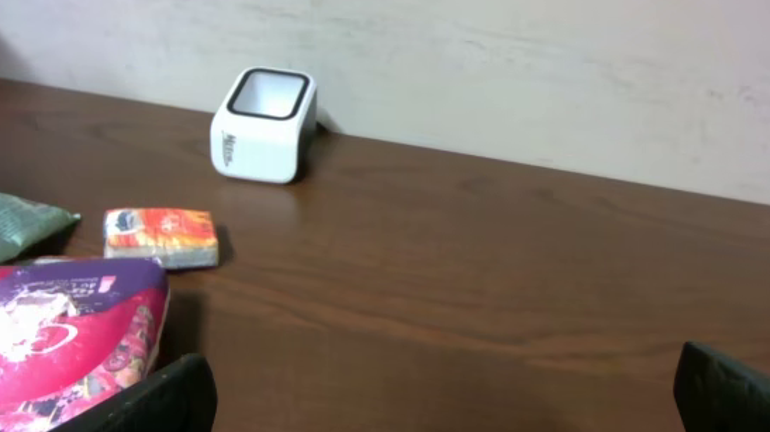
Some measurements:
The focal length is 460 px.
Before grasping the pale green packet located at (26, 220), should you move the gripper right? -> no
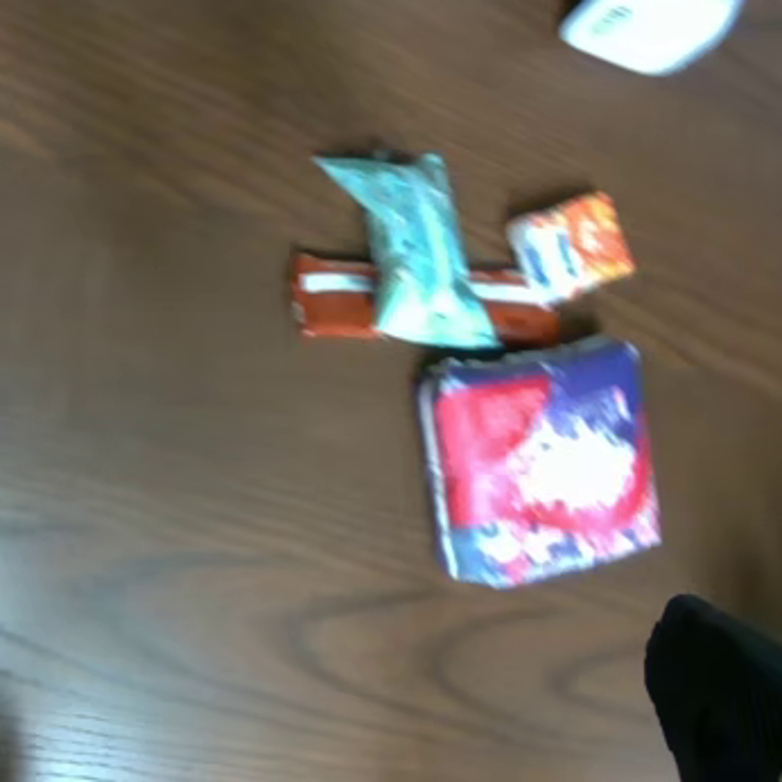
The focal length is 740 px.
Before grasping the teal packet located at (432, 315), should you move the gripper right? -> yes
